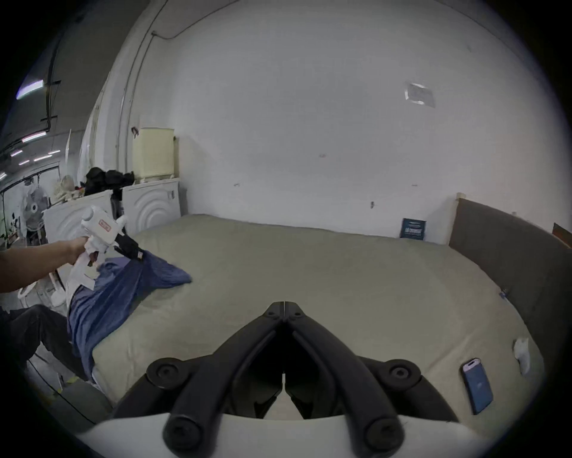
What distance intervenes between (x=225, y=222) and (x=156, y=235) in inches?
19.76

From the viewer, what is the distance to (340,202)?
1043mm

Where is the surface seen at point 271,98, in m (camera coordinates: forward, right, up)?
(0.971, -0.102, 0.927)

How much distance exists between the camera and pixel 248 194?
1247 millimetres

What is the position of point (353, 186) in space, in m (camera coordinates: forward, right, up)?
(0.986, 0.423, 0.270)

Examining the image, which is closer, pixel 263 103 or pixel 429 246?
pixel 429 246

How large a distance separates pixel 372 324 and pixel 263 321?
386mm

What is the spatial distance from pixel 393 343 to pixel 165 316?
0.560m

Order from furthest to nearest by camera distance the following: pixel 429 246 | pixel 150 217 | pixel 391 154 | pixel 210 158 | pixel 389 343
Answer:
pixel 210 158, pixel 150 217, pixel 391 154, pixel 429 246, pixel 389 343

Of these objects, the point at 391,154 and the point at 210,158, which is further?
the point at 210,158

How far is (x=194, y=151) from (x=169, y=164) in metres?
0.278

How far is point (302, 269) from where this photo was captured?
0.599 m

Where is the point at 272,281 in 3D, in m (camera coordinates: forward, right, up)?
(0.521, -0.044, -0.167)

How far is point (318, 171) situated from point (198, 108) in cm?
126.9

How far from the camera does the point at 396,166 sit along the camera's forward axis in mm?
855

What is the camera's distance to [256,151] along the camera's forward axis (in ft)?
3.701

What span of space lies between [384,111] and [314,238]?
0.921 meters

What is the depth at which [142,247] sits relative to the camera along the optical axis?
2.280ft

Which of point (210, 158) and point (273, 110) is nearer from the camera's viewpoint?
point (273, 110)

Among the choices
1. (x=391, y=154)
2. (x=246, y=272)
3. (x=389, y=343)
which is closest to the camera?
(x=389, y=343)

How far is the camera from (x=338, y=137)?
0.926 m

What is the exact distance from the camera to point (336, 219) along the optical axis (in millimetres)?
1080

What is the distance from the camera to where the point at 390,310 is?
1.215ft
